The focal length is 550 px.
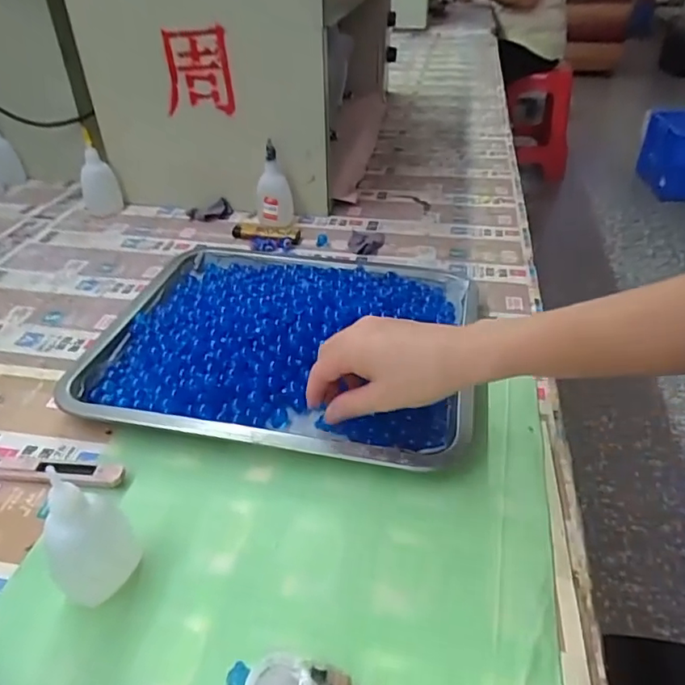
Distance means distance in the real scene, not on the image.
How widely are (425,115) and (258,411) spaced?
90.1cm

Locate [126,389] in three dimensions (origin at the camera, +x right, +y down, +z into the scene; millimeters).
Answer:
(-169, 37, 428)

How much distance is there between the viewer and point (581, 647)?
281mm

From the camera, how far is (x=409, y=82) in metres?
1.364

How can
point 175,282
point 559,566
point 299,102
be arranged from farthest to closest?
point 299,102
point 175,282
point 559,566

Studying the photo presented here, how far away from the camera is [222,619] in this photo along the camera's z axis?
0.295 m

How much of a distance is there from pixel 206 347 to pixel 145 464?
0.333 ft

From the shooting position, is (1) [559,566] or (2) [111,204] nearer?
(1) [559,566]

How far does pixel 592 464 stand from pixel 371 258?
956mm

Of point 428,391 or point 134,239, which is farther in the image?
point 134,239

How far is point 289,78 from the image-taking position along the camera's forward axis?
59.6 centimetres

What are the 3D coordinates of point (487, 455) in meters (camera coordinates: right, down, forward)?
(0.098, 0.076, 0.370)

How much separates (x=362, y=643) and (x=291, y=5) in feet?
1.886

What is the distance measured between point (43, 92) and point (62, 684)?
79.8 centimetres

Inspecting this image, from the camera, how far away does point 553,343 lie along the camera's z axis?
0.335 m

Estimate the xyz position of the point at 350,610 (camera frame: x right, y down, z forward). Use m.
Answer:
(0.004, 0.146, 0.298)

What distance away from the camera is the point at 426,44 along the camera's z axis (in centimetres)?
178.8

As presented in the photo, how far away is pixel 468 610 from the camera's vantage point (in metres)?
0.298

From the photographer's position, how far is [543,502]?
1.166 feet

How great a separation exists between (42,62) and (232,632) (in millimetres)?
788

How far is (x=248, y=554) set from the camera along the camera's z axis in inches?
12.87

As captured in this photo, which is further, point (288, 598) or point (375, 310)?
point (375, 310)

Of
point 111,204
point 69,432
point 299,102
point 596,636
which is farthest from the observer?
point 111,204
